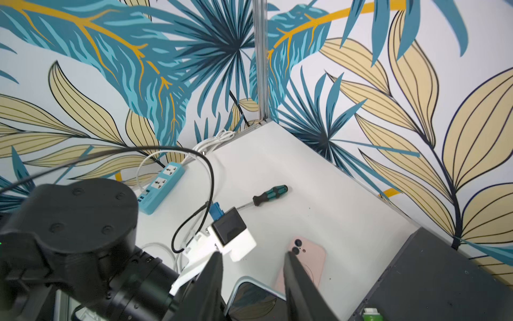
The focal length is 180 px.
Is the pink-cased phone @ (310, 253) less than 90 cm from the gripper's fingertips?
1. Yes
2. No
1
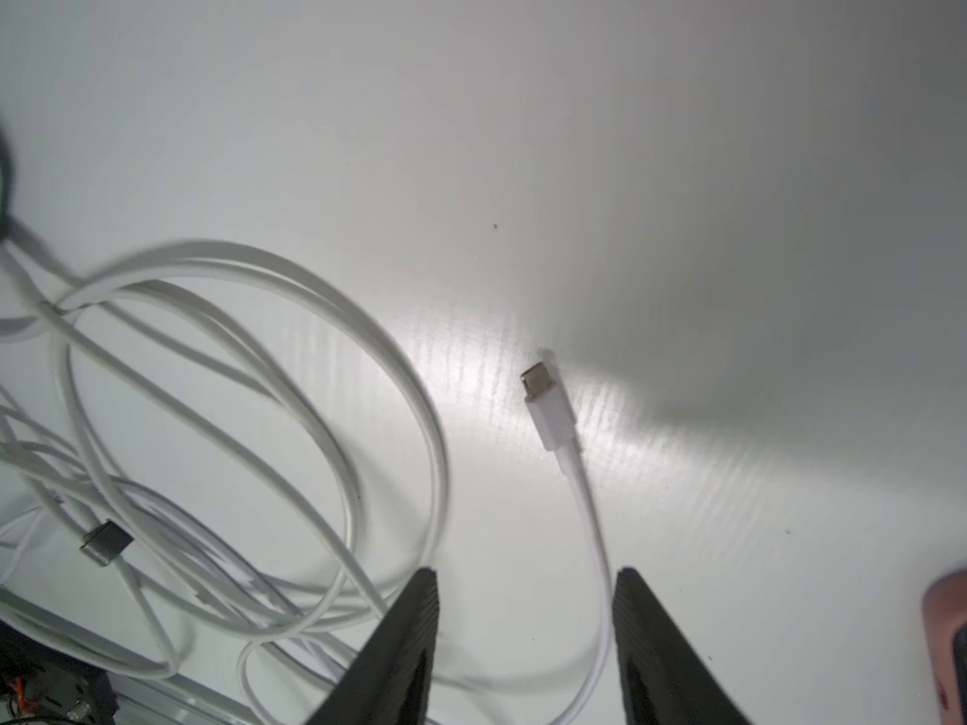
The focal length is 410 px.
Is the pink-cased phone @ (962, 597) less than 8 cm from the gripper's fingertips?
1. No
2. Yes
1
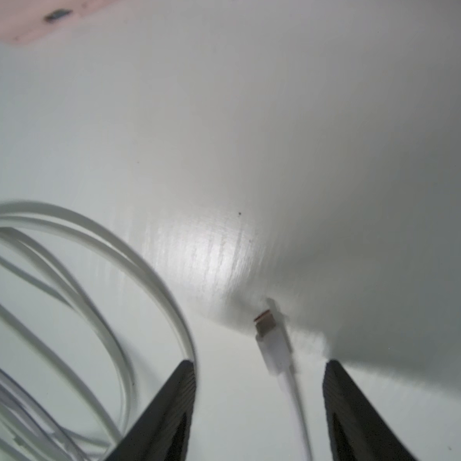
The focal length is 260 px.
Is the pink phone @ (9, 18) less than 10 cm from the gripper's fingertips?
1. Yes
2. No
2
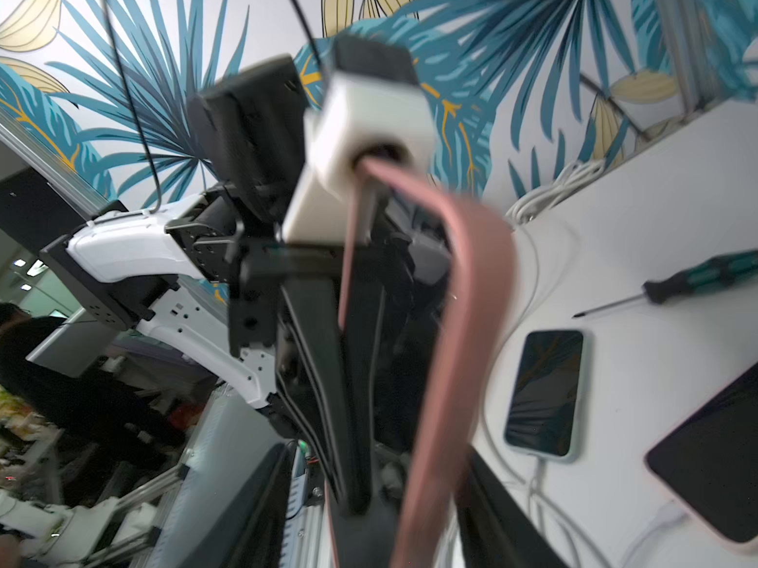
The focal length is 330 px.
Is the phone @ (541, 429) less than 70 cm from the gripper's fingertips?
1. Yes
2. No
1
